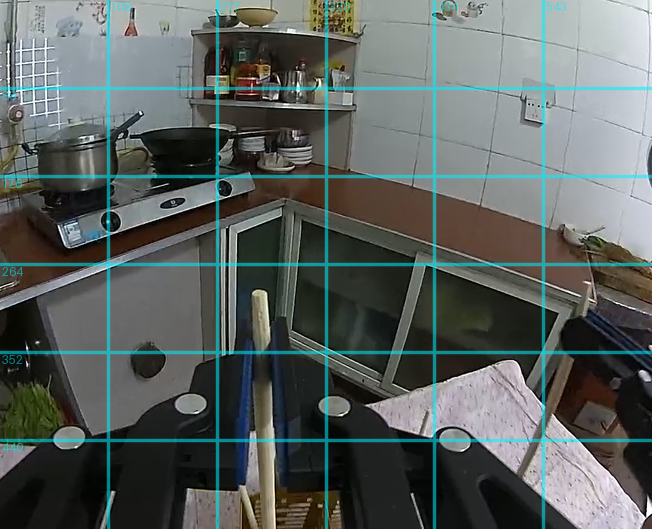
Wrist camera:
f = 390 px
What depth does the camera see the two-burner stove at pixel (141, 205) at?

Approx. 955 millimeters.

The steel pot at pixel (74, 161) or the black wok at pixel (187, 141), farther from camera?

The black wok.

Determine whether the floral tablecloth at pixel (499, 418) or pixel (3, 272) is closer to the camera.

The floral tablecloth at pixel (499, 418).

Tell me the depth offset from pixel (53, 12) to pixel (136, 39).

Approx. 340 millimeters.

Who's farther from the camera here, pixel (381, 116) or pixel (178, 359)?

Pixel (381, 116).

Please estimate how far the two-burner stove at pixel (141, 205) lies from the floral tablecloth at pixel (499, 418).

Approx. 973 millimeters.

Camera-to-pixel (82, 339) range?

Approx. 881 millimeters.

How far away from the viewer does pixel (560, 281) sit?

Approx. 1000 millimeters.

